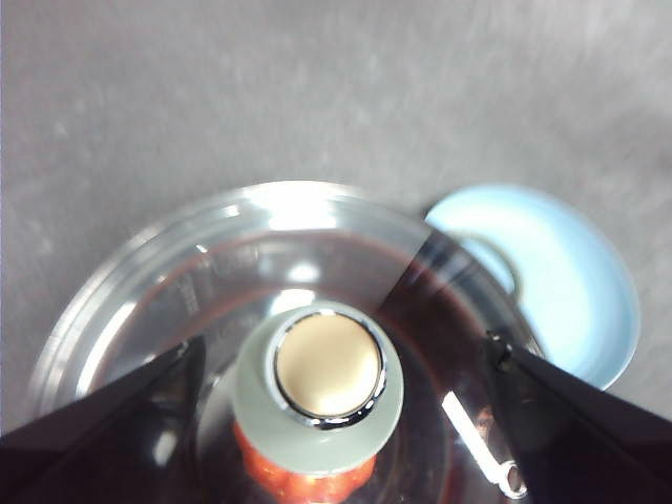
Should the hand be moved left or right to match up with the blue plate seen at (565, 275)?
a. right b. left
a
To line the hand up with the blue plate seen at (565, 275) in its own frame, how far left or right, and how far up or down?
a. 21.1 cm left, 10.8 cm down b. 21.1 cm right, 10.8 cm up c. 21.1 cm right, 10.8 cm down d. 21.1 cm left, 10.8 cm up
c
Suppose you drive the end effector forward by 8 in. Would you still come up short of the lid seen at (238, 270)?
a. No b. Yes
a
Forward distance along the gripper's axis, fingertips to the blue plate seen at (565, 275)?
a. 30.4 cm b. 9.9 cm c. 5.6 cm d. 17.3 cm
a
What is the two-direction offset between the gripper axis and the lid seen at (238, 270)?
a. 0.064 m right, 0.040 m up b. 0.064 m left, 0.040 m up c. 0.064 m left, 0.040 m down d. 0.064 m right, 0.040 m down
c
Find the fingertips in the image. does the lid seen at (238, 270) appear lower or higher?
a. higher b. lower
a
